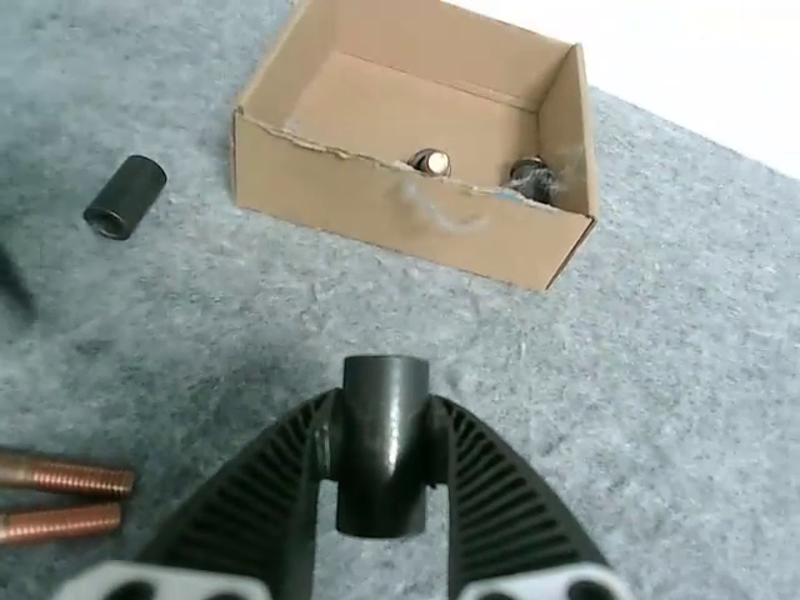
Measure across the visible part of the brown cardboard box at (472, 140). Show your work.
True span ≈ 14.9 cm
Opposite edges: (252, 79), (594, 175)
Span in pixels = √((594 − 252)² + (175 − 79)²) = 355 px
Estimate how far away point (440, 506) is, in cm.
19.1
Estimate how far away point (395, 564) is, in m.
0.18
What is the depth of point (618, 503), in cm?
21.0
